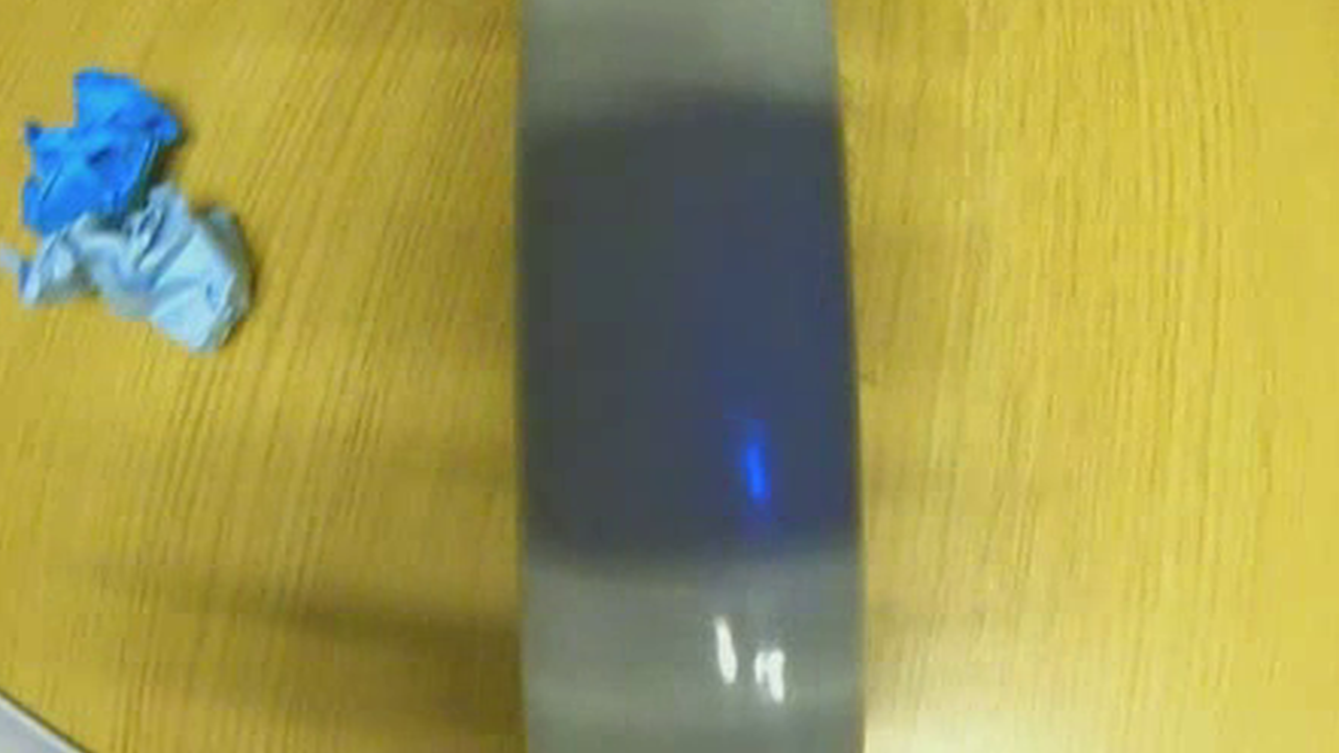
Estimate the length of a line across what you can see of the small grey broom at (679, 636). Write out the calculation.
True size ≈ 3.5 cm
Edges: (523, 639), (860, 634)
Size in pixels = √((860 - 523)² + (639 - 634)²) = 337 px
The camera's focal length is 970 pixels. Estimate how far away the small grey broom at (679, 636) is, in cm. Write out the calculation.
Distance from the camera = focal length · true size / size in pixels = 970 · 3.5 / 337 = 10.1 cm
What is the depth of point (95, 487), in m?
0.200
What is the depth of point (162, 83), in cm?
22.8
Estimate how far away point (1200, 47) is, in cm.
23.2
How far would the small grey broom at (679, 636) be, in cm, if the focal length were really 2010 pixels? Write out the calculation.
Distance from the camera = focal length · true size / size in pixels = 2010 · 3.5 / 337 = 20.9 cm
